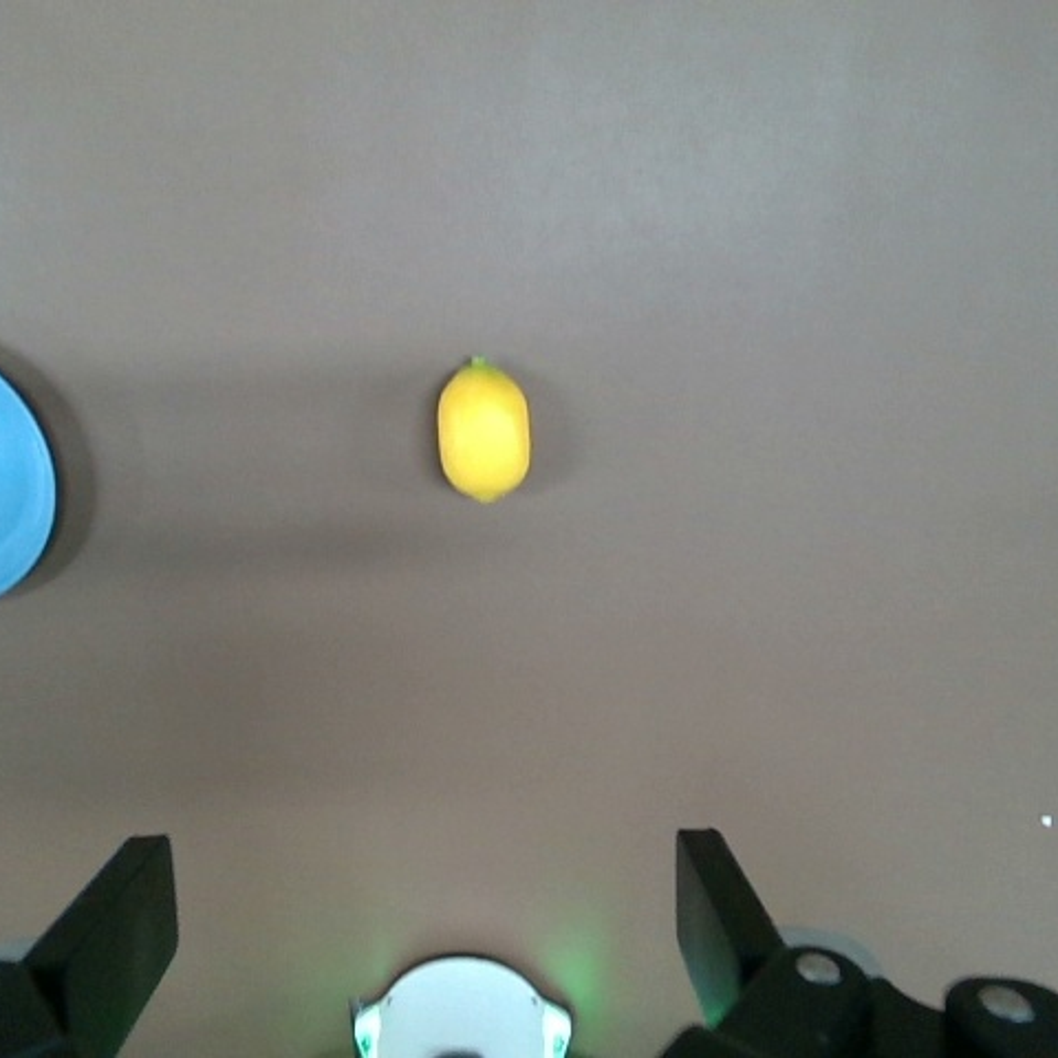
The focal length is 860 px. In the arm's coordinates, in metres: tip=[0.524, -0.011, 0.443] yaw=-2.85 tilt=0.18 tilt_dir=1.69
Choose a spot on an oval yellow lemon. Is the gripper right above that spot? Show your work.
Oval yellow lemon: pixel (486, 441)
Going straight down, the gripper lands at: (478, 450)
Error right in the image ≈ 0.005 m
Error up in the image ≈ 0.006 m
Image right, in the arm's axes = (cos(yaw), sin(yaw)) = (cos(-2.85), sin(-2.85)) = (-0.958, -0.287)
Image up, in the arm's axes = (-sin(yaw), cos(yaw)) = (0.287, -0.958)
Move = error right · image right + error up · image up = 0.005 · (-0.958, -0.287) + 0.006 · (0.287, -0.958) = (-0.003, -0.007) m
Goal = tip + move = (0.524, -0.011) + (-0.003, -0.007) = (0.521, -0.018) m
Length of the move = √((-0.003)² + (-0.007)²) = 0.008 m
Lined up (within 0.02 m)? 0.008 < 0.02, so yes
